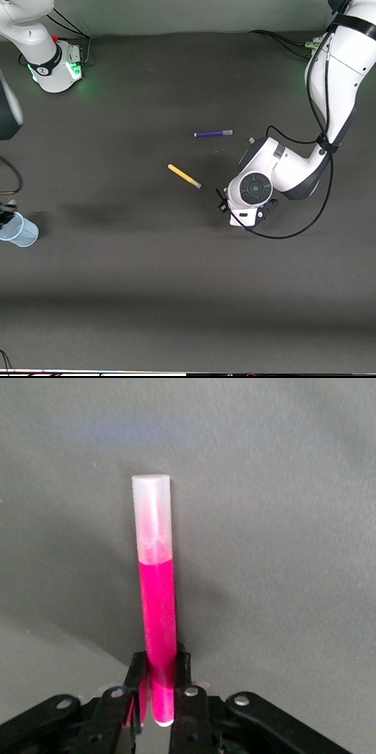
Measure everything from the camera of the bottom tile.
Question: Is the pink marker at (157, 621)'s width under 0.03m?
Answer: Yes

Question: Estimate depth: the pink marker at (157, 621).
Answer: Around 0.134m.

